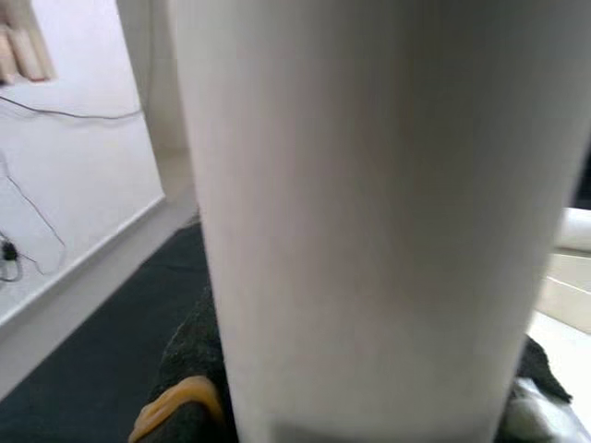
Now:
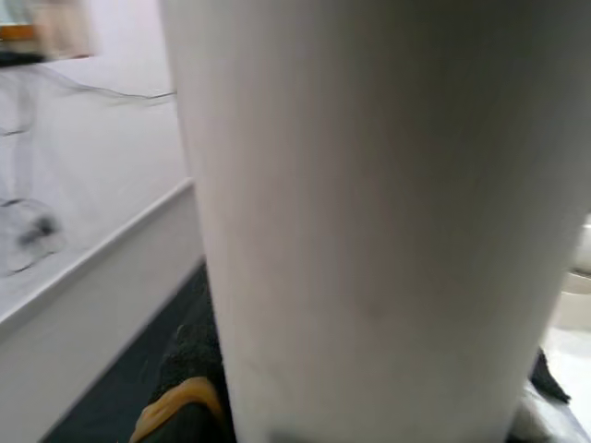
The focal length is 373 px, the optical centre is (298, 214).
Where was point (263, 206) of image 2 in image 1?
out of view
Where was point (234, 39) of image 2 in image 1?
out of view
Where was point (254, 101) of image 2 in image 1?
out of view
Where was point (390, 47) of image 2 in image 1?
out of view
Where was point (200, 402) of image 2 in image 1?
on the gripper
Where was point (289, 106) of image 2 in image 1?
out of view
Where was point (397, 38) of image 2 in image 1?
out of view
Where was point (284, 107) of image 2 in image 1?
out of view
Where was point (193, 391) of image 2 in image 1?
on the gripper
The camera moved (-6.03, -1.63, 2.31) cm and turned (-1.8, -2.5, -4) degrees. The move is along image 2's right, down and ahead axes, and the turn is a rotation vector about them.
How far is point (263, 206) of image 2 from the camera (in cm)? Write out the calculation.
In image 1: out of view, so can't triangulate
Estimated depth ≈ 4.8 cm
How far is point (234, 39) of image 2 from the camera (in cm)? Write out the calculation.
In image 1: out of view, so can't triangulate
Estimated depth ≈ 4.2 cm
